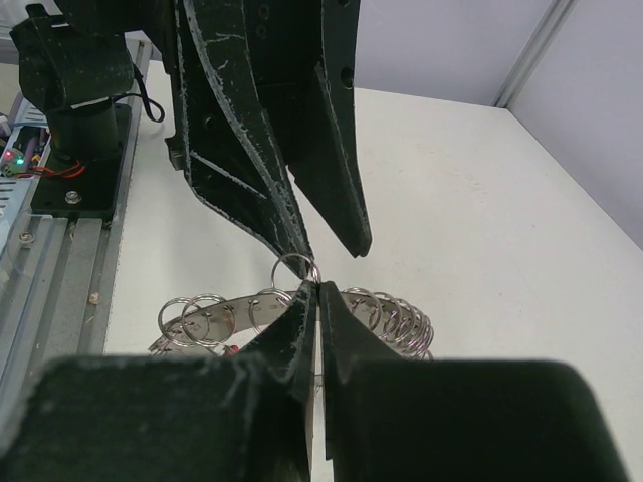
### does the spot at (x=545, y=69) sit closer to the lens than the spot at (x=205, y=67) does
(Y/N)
N

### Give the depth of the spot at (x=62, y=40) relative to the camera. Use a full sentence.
Measured from the camera, the spot at (x=62, y=40) is 31.5cm away.

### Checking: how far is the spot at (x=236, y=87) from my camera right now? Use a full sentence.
As far as I can tell, the spot at (x=236, y=87) is 14.9cm from the camera.

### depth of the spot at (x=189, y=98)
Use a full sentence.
The range from the camera to the spot at (x=189, y=98) is 16.7cm.

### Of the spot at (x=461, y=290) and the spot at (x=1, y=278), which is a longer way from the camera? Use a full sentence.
Given the spot at (x=461, y=290) and the spot at (x=1, y=278), the farther one from the lens is the spot at (x=461, y=290).

